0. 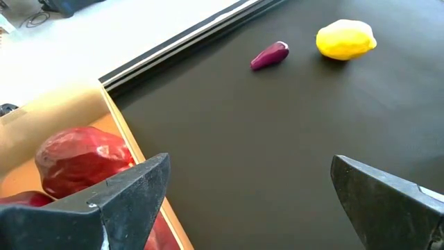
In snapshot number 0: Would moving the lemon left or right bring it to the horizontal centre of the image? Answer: Left
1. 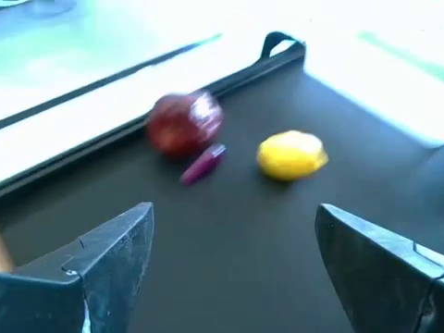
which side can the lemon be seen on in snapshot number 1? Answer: Right
